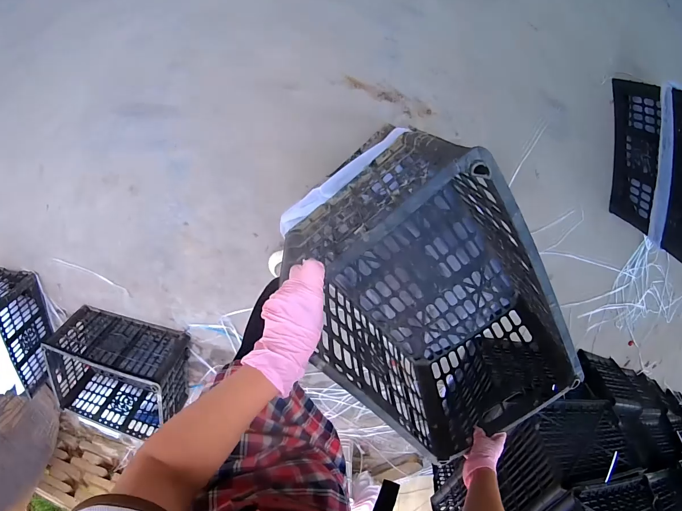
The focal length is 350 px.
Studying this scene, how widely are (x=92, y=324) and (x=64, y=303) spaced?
196 mm

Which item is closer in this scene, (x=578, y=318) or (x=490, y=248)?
(x=490, y=248)

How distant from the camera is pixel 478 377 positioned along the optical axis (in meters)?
0.681

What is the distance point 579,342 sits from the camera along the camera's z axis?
1183mm

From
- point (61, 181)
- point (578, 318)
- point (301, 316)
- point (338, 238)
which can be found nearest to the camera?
point (301, 316)

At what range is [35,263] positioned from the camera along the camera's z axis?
101.8 centimetres

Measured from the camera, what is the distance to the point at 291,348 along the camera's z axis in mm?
366

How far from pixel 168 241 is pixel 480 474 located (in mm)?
1015

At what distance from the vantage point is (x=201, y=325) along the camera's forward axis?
115.8 centimetres

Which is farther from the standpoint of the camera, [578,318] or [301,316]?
[578,318]

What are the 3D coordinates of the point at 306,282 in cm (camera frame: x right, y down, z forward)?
(-3.9, 3.1, 39.5)

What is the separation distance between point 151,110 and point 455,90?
0.816 meters

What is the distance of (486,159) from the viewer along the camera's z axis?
1.162ft

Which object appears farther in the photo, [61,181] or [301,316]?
[61,181]

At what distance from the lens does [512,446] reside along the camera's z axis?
0.838m

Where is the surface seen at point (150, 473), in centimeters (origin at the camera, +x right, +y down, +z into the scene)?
(-15.6, 18.3, 22.1)

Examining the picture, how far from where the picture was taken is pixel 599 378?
1.019m

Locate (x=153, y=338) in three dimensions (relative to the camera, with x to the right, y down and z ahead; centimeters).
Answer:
(-65.2, 28.3, 107.8)

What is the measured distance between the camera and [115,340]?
3.275ft

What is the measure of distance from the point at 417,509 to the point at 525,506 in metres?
1.025

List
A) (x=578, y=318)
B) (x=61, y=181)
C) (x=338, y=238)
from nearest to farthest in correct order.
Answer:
(x=338, y=238) → (x=61, y=181) → (x=578, y=318)

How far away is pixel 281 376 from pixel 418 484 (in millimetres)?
1613

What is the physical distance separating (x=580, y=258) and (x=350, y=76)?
0.939m
